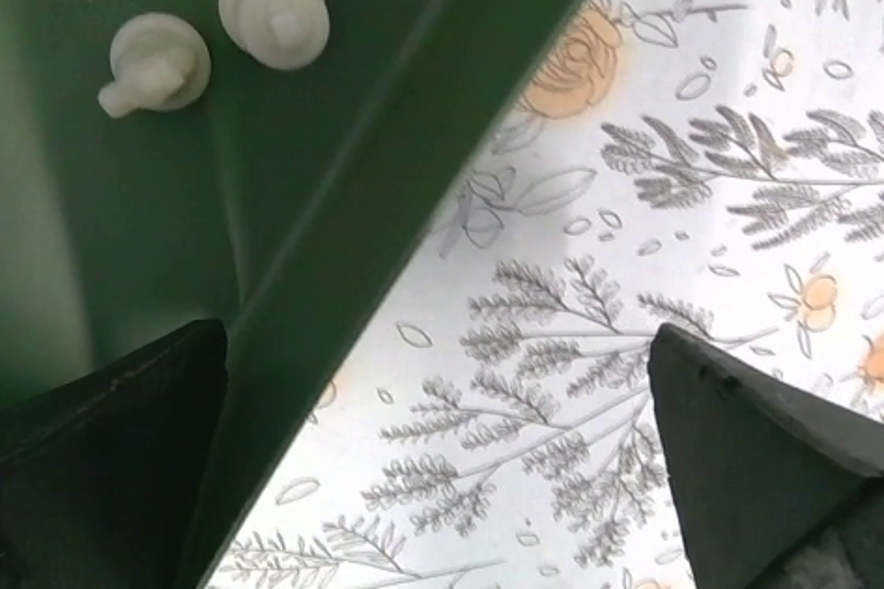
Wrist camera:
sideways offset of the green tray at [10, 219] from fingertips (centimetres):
left by 8.6
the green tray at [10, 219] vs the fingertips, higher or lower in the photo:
higher
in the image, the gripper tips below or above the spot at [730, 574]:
above
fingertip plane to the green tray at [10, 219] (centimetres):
1.6
